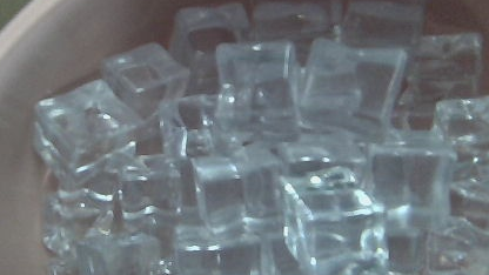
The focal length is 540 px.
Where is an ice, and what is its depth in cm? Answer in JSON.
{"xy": [201, 27], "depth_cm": 16.2}
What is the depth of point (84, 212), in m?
0.173
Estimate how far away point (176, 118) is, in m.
0.163
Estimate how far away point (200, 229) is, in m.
0.163
